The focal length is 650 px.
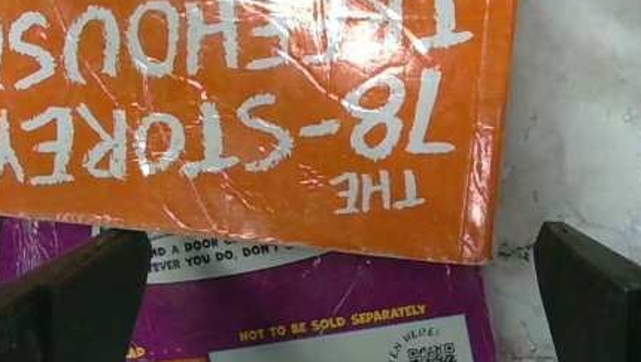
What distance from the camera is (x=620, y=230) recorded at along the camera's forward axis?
0.558ft

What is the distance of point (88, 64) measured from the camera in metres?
0.14

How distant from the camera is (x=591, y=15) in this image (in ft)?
0.54

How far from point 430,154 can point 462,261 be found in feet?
0.08

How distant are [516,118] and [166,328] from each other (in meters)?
0.11

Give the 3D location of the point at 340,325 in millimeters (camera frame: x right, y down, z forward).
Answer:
(5, 36, 165)

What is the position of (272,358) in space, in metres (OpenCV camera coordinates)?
(-0.012, 0.045, 0.169)

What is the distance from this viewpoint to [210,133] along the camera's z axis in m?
0.14

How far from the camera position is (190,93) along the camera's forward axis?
0.14 meters

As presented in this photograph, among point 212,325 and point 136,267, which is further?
point 212,325

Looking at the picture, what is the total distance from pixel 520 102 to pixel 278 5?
0.08 metres

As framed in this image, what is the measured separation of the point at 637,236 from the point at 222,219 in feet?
0.36

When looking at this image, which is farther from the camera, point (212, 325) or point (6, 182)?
point (212, 325)

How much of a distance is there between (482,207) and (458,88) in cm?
2.5

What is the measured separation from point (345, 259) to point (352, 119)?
4.4 centimetres

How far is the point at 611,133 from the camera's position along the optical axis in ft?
0.55

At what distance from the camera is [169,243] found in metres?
0.17

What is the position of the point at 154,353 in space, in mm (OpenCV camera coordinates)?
(-43, 45, 175)

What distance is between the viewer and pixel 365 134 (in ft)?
0.43

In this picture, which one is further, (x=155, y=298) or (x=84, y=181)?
(x=155, y=298)

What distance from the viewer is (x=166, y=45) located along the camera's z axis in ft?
0.45
